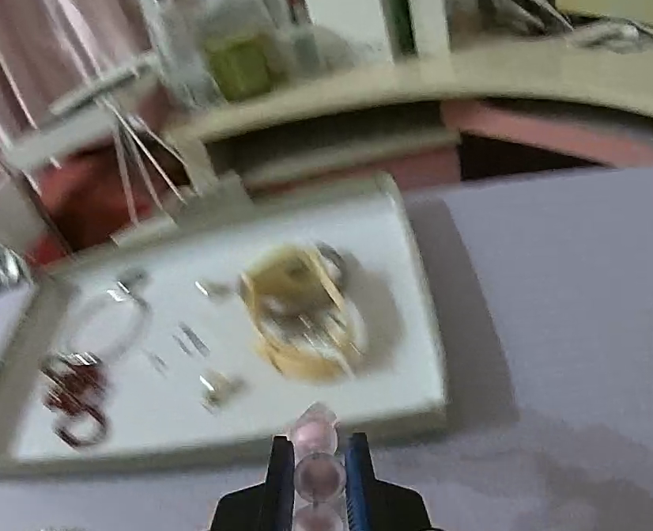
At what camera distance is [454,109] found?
0.637 meters

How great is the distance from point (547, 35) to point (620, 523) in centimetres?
74.7

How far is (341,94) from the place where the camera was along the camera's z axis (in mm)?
615

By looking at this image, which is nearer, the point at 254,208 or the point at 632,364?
the point at 632,364

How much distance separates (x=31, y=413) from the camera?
27.8cm

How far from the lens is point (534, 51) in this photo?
0.623 m

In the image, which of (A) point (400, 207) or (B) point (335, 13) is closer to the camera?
(A) point (400, 207)

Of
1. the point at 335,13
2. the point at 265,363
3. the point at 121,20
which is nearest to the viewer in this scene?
the point at 265,363

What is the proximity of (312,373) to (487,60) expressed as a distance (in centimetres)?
56.1

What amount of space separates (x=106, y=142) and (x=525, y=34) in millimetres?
759

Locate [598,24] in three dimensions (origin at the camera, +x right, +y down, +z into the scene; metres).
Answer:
(0.443, -0.415, 0.647)

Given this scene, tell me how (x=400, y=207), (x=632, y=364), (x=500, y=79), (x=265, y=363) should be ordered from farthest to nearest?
1. (x=500, y=79)
2. (x=400, y=207)
3. (x=265, y=363)
4. (x=632, y=364)

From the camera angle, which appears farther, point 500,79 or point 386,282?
point 500,79

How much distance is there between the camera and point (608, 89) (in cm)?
48.7

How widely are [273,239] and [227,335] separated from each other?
0.090m

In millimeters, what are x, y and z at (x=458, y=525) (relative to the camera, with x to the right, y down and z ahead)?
(53, 101, 168)

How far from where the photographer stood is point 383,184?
1.092ft

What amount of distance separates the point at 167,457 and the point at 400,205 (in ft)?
0.684

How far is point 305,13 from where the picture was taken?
65.9 cm

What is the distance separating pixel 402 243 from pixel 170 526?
21.6cm

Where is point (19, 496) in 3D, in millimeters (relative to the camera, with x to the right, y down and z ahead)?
(-186, 132, 226)

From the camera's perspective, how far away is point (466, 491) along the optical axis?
0.590 ft

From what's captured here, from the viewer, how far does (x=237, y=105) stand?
2.169 ft
